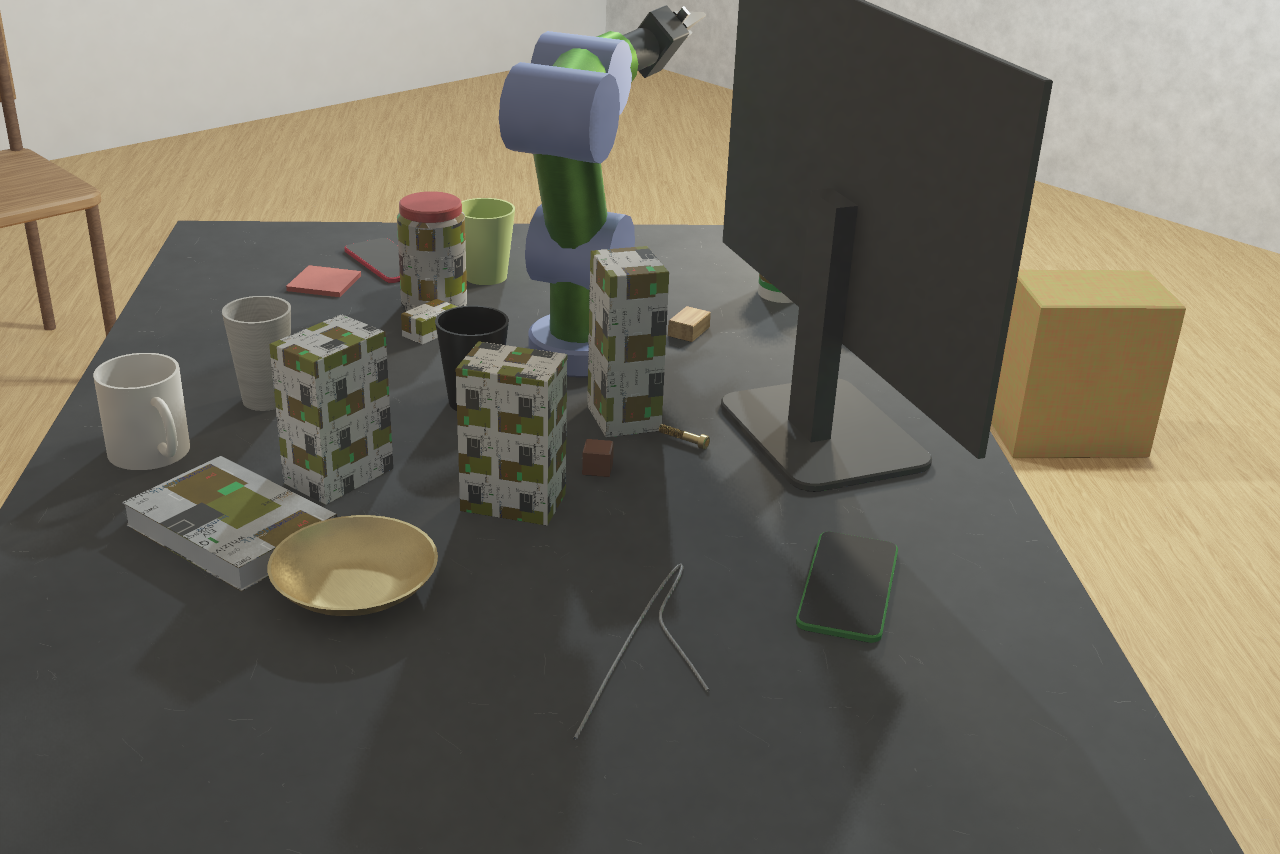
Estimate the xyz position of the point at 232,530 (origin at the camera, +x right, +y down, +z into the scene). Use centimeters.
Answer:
(-38.1, 9.7, 129.7)

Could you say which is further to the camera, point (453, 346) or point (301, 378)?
point (453, 346)

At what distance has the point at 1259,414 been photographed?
3288mm

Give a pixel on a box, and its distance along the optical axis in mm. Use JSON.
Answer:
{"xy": [627, 340], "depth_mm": 1481}

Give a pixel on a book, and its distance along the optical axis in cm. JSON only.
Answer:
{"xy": [222, 519], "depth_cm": 131.3}

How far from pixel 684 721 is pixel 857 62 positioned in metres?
0.67

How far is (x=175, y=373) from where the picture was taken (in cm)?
142.4

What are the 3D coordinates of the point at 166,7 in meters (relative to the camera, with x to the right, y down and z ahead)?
(-1.592, -1.410, 4.658)

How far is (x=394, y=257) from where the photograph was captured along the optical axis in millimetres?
1945

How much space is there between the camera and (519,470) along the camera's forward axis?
1348 millimetres

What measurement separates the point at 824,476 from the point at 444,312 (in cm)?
46.3

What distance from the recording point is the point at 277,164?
4621mm

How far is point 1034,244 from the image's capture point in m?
4.22

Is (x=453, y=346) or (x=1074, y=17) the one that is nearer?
(x=453, y=346)

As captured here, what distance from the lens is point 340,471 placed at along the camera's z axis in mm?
1392

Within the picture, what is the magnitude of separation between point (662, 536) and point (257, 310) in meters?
0.55

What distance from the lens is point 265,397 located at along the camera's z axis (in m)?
1.55

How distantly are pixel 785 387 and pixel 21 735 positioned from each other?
2.959 feet

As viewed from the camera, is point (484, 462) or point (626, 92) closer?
point (484, 462)
